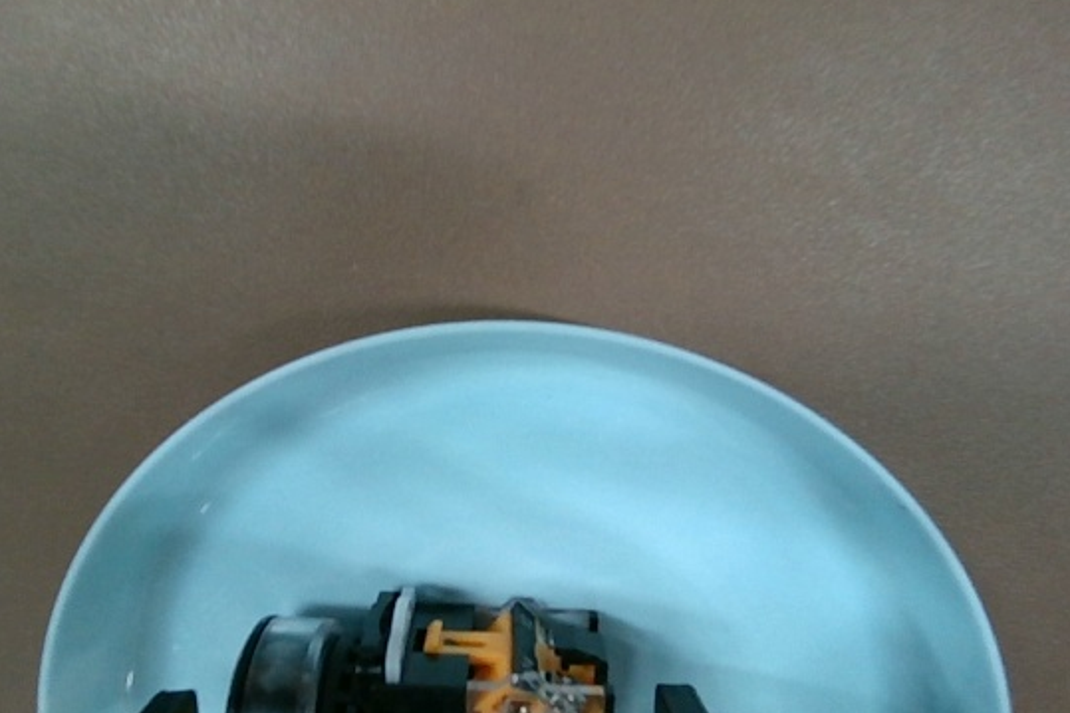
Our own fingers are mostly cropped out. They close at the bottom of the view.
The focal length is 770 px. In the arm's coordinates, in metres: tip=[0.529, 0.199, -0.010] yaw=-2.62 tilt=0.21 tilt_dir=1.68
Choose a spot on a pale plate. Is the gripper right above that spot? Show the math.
Pale plate: at (578, 467)
Spot straight below the gripper: (432, 702)
Error right in the image: about 0.031 m
Error up in the image: about 0.055 m
Image right, in the arm's axes = (cos(yaw), sin(yaw)) = (cos(-2.62), sin(-2.62)) = (-0.867, -0.498)
Image up, in the arm's axes = (-sin(yaw), cos(yaw)) = (0.498, -0.867)
Move = error right * image right + error up * image up = 0.031 * (-0.867, -0.498) + 0.055 * (0.498, -0.867) = (0.001, -0.063) m
Goal = tip + move = (0.529, 0.199) + (0.001, -0.063) = (0.530, 0.136) m
Distance to move = sqrt(0.001^2 + (-0.063)^2) = 0.063 m
Lined up (within 0.02 m)? 0.063 >= 0.02, so no
